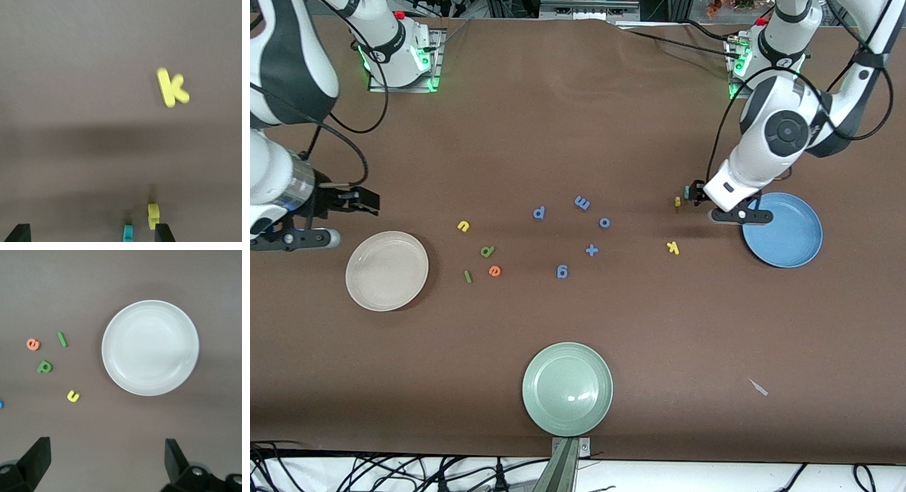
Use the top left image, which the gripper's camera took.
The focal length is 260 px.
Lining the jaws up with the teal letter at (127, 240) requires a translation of 2.8 centimeters right and 4.9 centimeters down.
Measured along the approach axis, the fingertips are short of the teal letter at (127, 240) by 8.7 centimeters.
